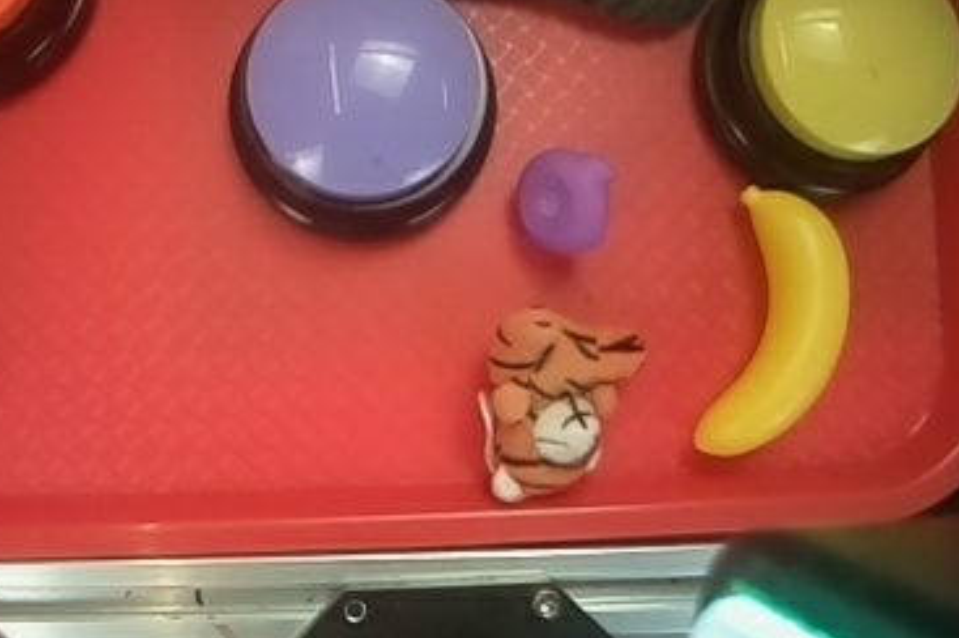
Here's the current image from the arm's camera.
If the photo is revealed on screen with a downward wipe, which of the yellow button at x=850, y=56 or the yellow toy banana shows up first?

the yellow button

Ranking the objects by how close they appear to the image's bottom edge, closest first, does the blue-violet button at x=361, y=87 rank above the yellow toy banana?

no

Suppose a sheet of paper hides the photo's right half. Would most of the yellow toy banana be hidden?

yes

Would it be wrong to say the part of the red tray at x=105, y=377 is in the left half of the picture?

no

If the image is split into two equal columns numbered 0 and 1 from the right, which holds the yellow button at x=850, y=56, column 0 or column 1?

column 0

